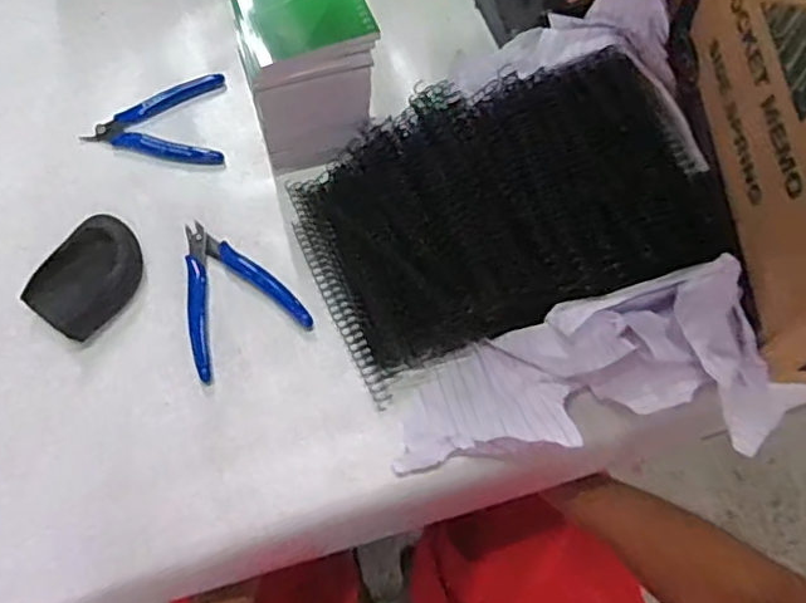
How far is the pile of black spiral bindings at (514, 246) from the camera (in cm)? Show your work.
Edge pixels: (314, 279), (682, 132)
Real size: about 27.6 cm
Size in the image = sqrt((682 - 314)^2 + (279 - 132)^2) = 396 px
Focal length: about 720 px
Distance = focal length * real size / size in the image = 720 * 27.6 / 396 = 50.2 cm
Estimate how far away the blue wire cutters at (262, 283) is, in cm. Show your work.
Edge pixels: (202, 226), (202, 384)
Real size: about 11.2 cm
Size in the image = 384 - 226 = 158 px
Distance = focal length * real size / size in the image = 720 * 11.2 / 158 = 51.0 cm
